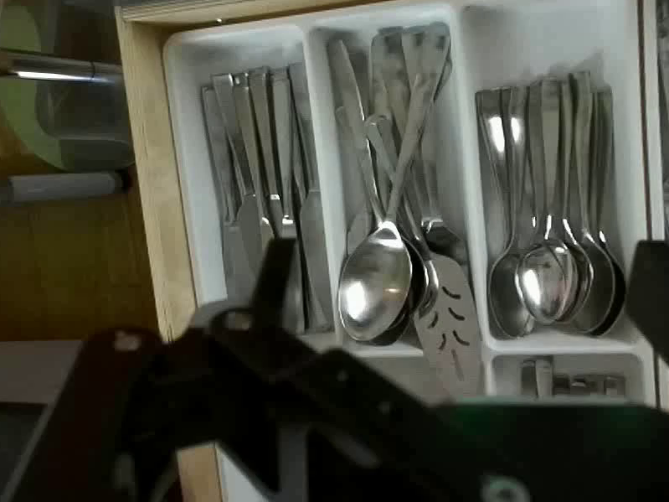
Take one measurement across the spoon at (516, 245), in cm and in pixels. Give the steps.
Physical size ~ 19.4 cm
Edge pixels: (509, 88), (520, 335)
Size in pixels = sqrt((520 - 509)**2 + (335 - 88)**2) = 247 px
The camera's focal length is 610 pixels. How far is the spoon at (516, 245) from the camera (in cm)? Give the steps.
Depth = focal length * physical size / size in pixels = 610 * 19.4 / 247 = 47.9 cm
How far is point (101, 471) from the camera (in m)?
0.081
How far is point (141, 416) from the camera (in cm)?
9.6
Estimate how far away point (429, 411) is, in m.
0.087
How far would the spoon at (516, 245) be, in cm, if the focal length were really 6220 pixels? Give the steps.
Depth = focal length * physical size / size in pixels = 6220 * 19.4 / 247 = 488.5 cm
